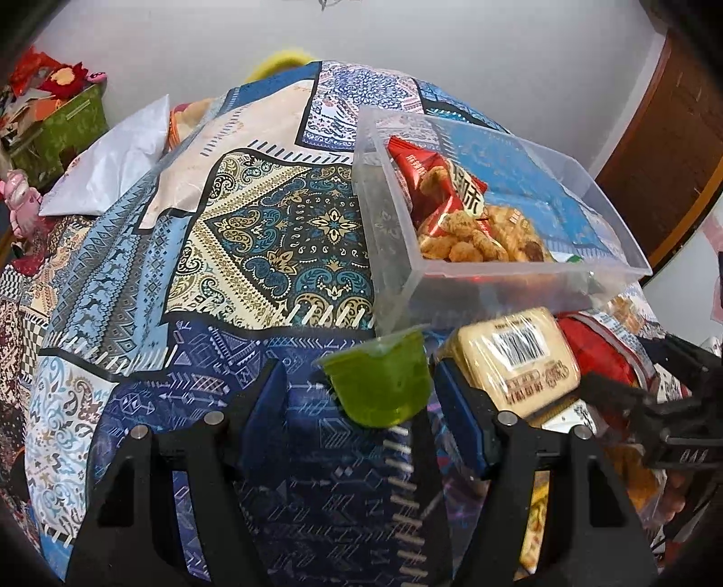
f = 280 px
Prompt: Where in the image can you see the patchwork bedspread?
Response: 280,226

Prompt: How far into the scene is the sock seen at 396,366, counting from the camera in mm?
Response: no sock in this image

